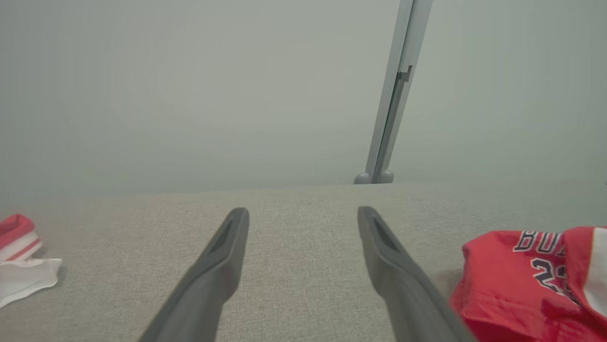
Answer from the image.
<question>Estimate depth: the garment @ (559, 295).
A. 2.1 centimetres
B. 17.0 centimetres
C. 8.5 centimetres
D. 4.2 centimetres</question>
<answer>B.</answer>
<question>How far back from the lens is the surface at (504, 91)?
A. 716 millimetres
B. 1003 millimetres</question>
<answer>A.</answer>
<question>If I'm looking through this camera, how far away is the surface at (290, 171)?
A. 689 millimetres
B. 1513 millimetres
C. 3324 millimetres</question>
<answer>A.</answer>
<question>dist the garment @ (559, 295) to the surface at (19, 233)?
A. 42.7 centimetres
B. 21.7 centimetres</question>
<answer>A.</answer>
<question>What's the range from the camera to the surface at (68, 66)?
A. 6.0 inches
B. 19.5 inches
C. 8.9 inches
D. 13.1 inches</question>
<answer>B.</answer>
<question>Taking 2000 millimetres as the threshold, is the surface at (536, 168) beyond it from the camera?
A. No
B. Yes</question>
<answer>A.</answer>
